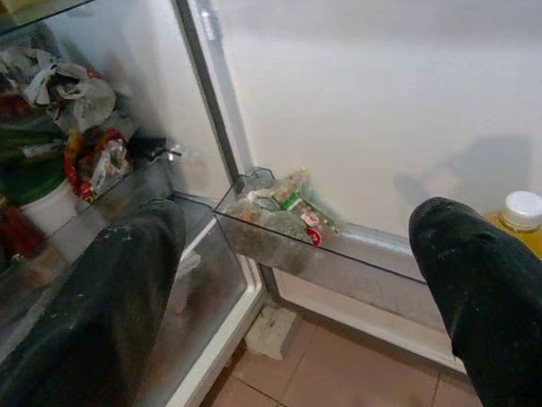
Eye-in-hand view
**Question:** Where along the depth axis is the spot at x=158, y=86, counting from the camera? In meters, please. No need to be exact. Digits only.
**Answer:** 0.61

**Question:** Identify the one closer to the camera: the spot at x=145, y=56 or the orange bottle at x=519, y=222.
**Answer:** orange bottle at x=519, y=222

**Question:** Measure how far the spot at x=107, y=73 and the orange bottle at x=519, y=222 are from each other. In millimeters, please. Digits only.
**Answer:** 648

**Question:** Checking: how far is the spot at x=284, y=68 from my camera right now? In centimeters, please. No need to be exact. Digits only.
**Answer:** 47

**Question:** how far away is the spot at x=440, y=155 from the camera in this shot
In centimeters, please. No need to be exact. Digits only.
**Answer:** 42

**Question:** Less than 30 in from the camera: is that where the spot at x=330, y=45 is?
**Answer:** Yes

